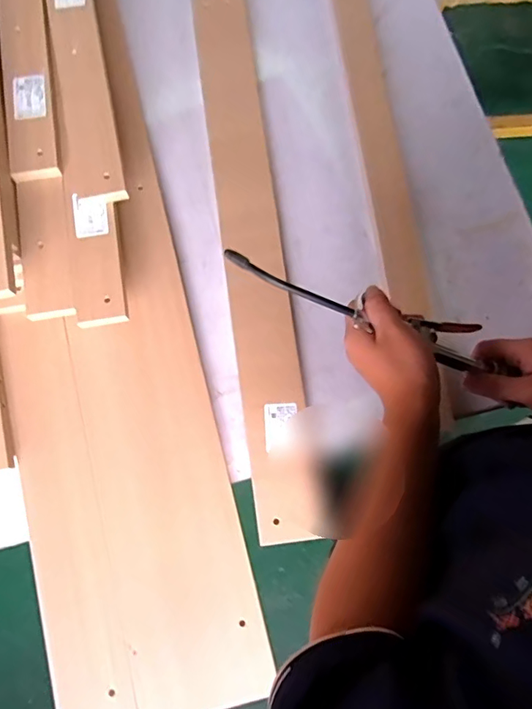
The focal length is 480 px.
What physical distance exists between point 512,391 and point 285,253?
1.140 feet

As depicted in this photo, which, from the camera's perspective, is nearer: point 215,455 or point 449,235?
point 215,455

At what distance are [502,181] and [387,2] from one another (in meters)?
0.322

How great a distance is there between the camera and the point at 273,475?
57.8 cm

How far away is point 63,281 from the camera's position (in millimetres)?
563

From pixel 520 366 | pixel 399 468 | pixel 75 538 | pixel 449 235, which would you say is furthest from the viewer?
pixel 449 235

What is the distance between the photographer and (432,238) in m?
0.649

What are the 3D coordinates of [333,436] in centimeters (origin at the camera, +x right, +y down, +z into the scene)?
(8.2, 10.2, 59.1)

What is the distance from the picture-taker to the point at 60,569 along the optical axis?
53.7 centimetres

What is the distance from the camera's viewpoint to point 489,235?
2.113ft

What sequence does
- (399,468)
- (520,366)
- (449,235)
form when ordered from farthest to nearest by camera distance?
(449,235)
(520,366)
(399,468)

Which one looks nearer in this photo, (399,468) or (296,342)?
(399,468)

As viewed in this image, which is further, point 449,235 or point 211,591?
point 449,235

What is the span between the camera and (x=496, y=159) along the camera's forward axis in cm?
67.0

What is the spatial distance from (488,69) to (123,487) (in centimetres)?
158.5

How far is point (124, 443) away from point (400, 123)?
570 mm

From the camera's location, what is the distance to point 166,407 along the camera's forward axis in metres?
0.590

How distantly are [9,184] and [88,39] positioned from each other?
0.218 meters

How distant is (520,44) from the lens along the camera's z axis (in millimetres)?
1430

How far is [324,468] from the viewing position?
578mm

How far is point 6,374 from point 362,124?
0.578 metres

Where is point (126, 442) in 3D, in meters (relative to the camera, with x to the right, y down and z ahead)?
(-0.171, 0.108, 0.574)

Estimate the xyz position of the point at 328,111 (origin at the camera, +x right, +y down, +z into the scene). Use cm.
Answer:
(8.5, -33.7, 67.6)
